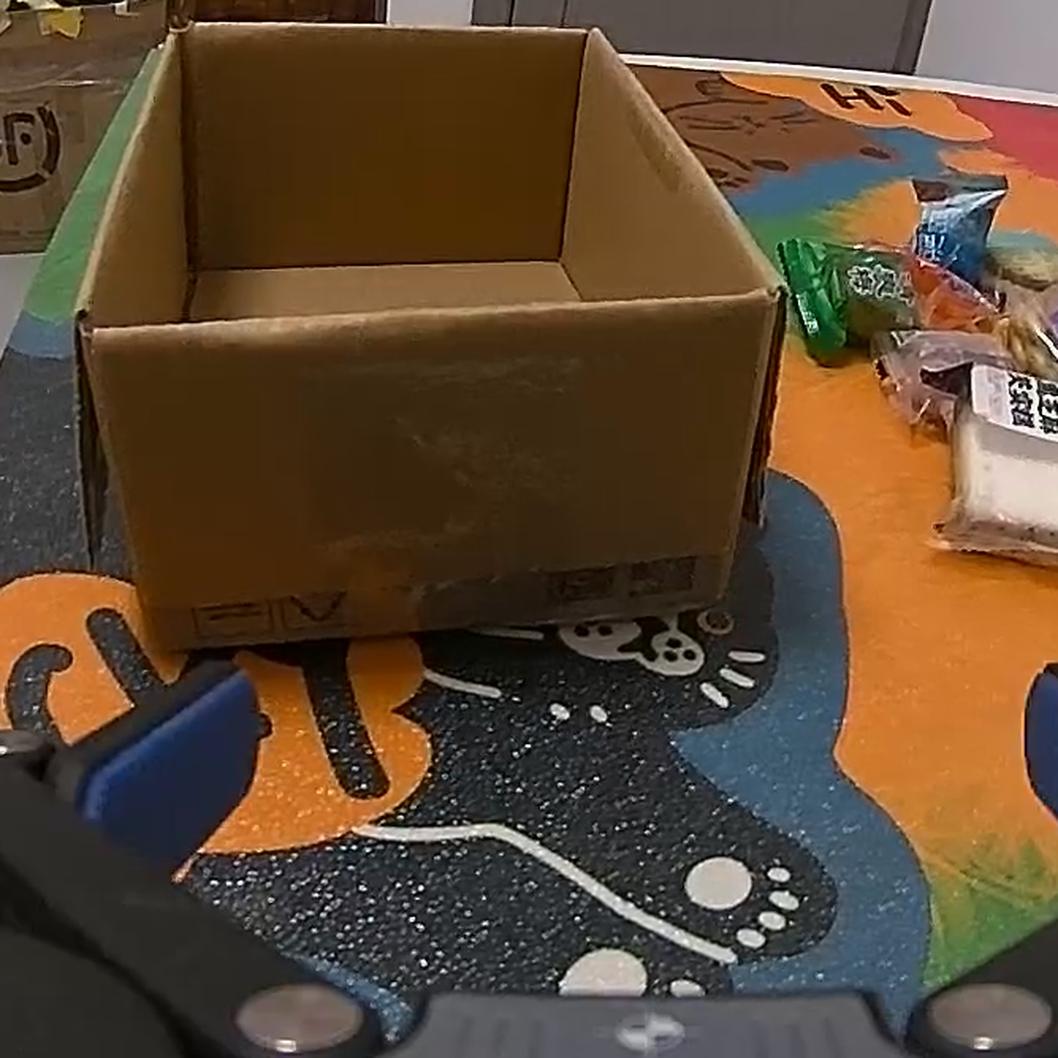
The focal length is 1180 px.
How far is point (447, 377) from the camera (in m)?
0.245
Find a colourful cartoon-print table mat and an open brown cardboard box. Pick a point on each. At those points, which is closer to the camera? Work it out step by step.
Colourful cartoon-print table mat: at (913, 700), depth ~ 30.3 cm
Open brown cardboard box: at (422, 352), depth ~ 23.9 cm
Comparison: 23.9 < 30.3
Closer to the camera: open brown cardboard box
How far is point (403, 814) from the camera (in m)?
0.253
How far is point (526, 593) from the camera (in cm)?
29.2
